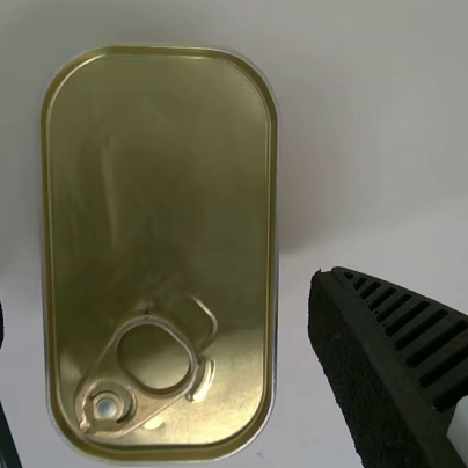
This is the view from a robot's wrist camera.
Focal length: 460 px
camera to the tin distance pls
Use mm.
108 mm.

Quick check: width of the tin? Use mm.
56 mm.

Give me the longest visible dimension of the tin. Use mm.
101 mm.

